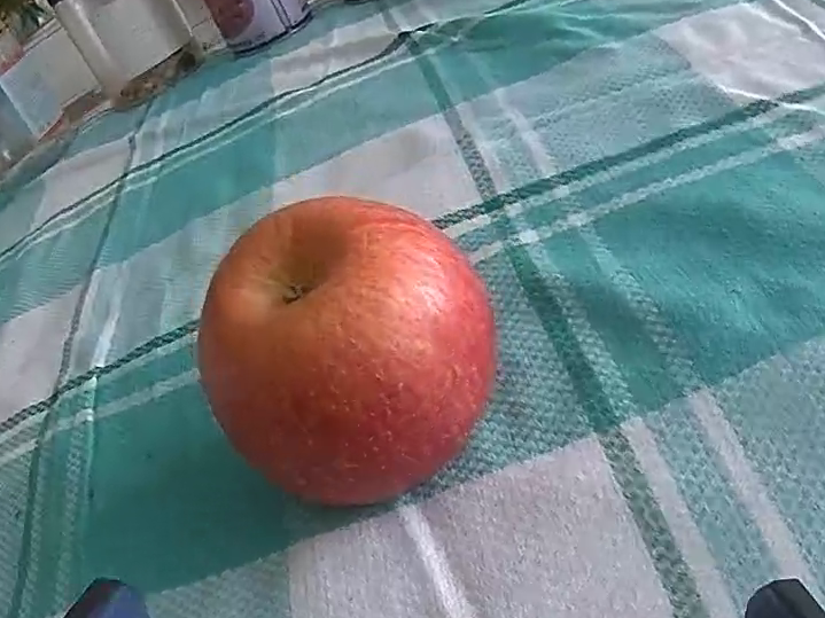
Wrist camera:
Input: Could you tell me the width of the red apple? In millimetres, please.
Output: 61
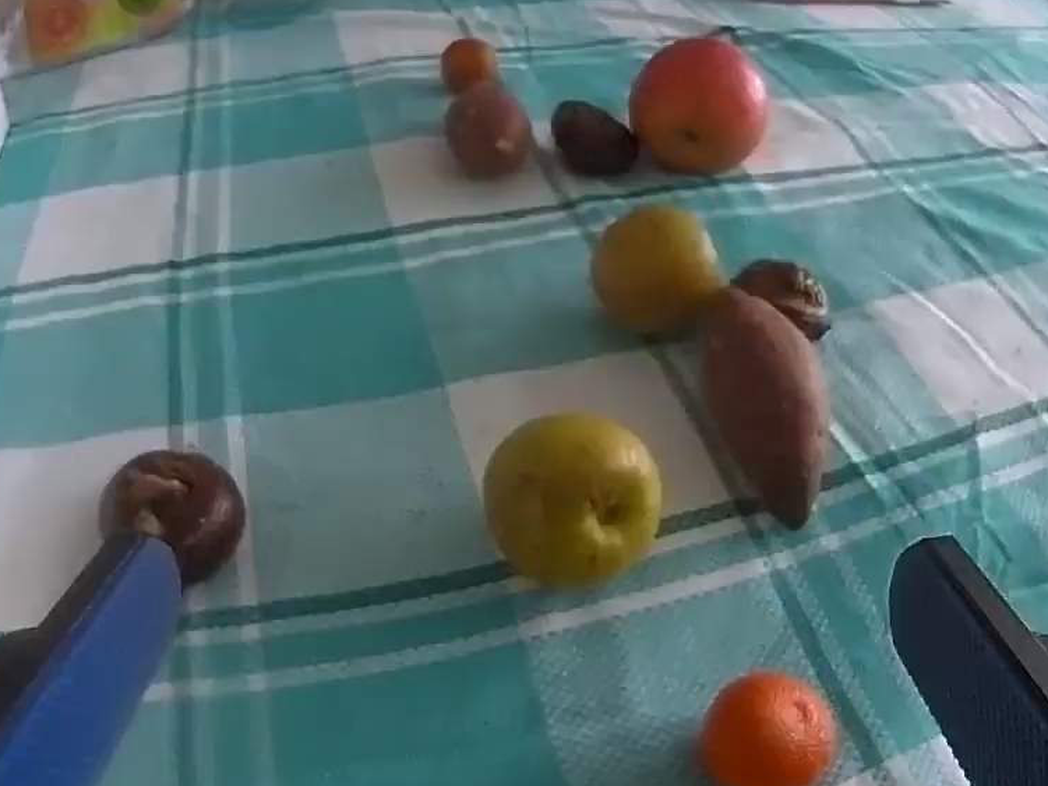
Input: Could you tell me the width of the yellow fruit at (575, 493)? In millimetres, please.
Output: 48
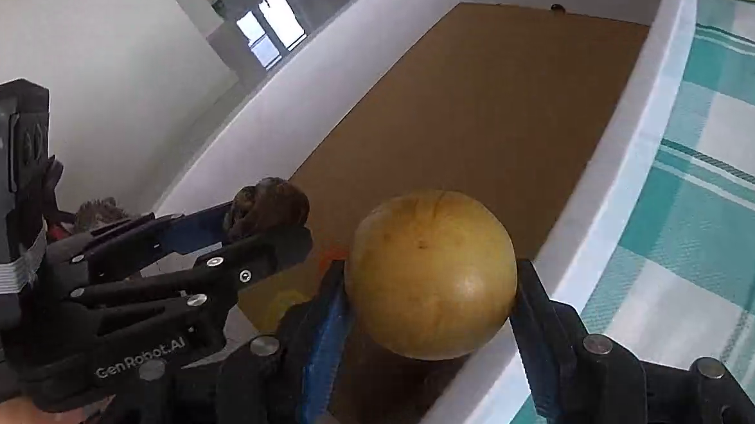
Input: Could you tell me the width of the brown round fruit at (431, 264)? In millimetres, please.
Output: 47
